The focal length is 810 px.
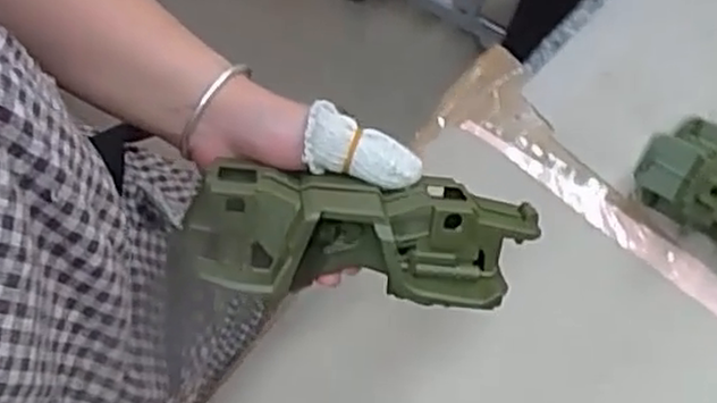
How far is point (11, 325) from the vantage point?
0.953ft

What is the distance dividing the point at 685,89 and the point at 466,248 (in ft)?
1.177

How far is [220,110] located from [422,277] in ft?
0.464

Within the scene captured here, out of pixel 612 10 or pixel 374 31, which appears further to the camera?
pixel 374 31

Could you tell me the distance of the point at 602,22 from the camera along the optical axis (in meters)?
0.713

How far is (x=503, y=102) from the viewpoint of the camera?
0.692 m

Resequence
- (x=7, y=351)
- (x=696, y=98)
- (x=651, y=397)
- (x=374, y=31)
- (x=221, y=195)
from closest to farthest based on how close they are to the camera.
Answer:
1. (x=7, y=351)
2. (x=221, y=195)
3. (x=651, y=397)
4. (x=696, y=98)
5. (x=374, y=31)

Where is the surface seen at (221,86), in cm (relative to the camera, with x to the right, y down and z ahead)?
(-7.4, -6.2, 44.4)

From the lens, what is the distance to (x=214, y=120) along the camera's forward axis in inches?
17.54

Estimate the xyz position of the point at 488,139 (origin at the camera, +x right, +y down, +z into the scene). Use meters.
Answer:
(0.107, -0.051, 0.670)

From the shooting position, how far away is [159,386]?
1.639ft

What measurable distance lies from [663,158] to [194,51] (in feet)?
1.165

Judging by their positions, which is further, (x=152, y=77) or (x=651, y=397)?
(x=651, y=397)

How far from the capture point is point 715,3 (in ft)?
2.331

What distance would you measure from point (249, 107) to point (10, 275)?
18.6 centimetres

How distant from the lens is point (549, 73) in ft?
2.291

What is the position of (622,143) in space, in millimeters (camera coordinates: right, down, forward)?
(218, -47, 673)

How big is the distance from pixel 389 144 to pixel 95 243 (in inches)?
7.02

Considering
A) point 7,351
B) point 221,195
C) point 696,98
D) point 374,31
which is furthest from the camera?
point 374,31

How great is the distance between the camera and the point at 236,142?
447 millimetres

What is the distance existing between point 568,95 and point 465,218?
306mm

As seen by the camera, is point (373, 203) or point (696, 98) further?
point (696, 98)

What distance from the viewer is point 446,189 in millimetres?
458
